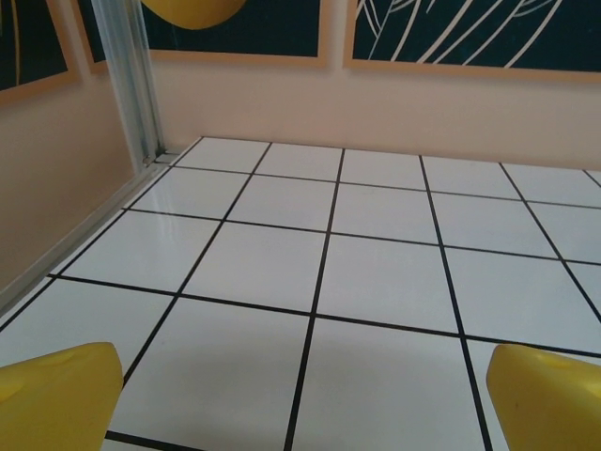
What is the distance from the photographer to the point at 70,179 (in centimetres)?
40.1

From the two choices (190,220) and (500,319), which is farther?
(190,220)

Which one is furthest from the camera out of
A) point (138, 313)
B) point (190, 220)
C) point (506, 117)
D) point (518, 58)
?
point (506, 117)

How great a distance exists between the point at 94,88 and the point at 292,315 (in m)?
0.37

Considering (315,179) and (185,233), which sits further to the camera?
(315,179)

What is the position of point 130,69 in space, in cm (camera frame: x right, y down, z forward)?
(-21.3, -20.0, 46.8)

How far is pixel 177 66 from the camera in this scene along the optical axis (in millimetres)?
483

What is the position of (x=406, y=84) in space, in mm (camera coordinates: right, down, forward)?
(131, -175, 450)

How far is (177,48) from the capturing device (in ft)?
1.54

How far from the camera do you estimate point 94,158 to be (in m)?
0.44

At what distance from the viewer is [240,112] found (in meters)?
0.50

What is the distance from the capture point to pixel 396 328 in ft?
0.82

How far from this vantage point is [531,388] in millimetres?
79

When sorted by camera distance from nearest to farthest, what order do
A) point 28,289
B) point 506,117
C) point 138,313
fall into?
point 138,313, point 28,289, point 506,117

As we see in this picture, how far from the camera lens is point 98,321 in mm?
248

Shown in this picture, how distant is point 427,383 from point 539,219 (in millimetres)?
242

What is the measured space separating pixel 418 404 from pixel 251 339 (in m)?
0.11

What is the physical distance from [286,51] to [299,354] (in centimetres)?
36.9

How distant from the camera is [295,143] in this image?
20.23 inches

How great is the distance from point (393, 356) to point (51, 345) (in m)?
0.22

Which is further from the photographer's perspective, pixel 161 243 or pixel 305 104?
pixel 305 104

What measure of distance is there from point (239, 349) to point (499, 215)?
288 mm

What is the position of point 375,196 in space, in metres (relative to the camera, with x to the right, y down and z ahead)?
(0.081, -0.033, 0.396)
